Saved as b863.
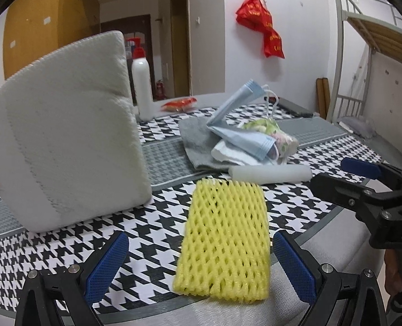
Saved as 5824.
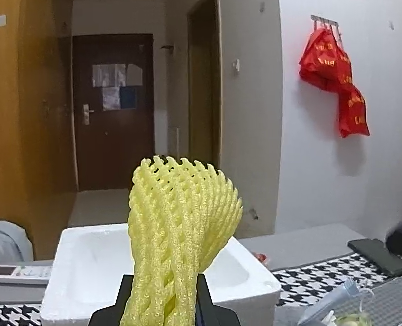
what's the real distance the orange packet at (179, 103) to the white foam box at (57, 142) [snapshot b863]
13.4 inches
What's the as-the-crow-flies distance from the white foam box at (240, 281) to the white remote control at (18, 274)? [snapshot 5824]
16.8 inches
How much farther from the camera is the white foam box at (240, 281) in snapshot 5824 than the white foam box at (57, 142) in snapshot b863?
5.3 inches
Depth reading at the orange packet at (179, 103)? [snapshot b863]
16.1 inches
